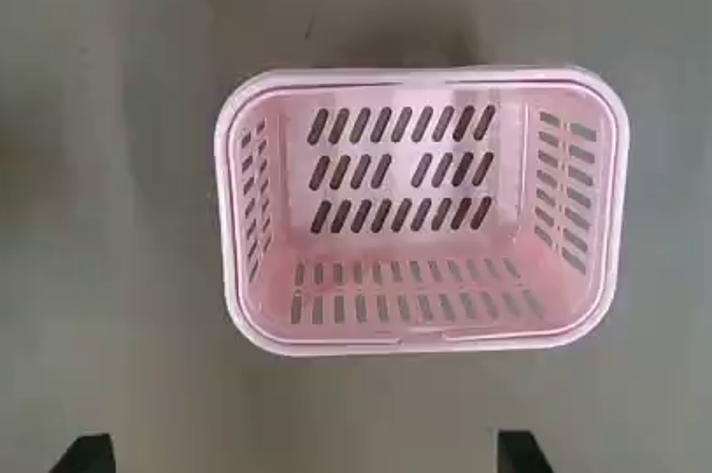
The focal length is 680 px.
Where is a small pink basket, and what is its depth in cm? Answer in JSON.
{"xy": [407, 211], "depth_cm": 61.7}
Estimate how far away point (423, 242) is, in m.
0.62
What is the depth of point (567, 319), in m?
0.49
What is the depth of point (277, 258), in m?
0.59
